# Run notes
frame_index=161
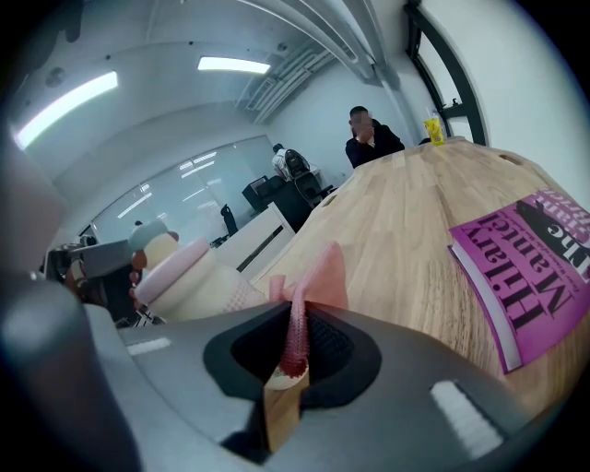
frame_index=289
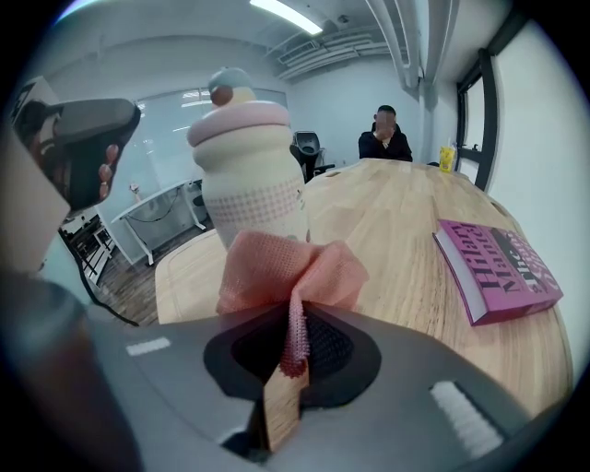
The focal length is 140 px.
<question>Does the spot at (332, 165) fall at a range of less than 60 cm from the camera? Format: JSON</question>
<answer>{"answer": false}</answer>
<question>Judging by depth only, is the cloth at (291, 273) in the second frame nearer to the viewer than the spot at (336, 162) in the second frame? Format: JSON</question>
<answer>{"answer": true}</answer>
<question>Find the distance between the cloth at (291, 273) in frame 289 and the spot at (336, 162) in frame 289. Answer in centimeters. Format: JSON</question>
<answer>{"answer_cm": 375}</answer>
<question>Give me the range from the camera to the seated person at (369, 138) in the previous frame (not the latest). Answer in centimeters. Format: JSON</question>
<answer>{"answer_cm": 92}</answer>
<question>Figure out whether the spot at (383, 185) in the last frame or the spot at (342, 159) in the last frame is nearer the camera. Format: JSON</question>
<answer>{"answer": "spot at (383, 185) in the last frame"}</answer>
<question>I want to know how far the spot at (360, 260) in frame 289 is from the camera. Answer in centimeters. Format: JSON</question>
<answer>{"answer_cm": 17}</answer>
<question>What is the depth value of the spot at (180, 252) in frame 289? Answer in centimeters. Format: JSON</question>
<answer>{"answer_cm": 25}</answer>
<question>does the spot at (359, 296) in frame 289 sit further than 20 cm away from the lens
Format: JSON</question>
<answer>{"answer": false}</answer>
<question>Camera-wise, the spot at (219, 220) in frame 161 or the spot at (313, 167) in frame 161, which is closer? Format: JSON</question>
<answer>{"answer": "spot at (219, 220) in frame 161"}</answer>
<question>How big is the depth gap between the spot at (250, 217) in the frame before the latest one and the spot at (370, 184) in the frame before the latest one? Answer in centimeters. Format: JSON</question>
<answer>{"answer_cm": 252}</answer>
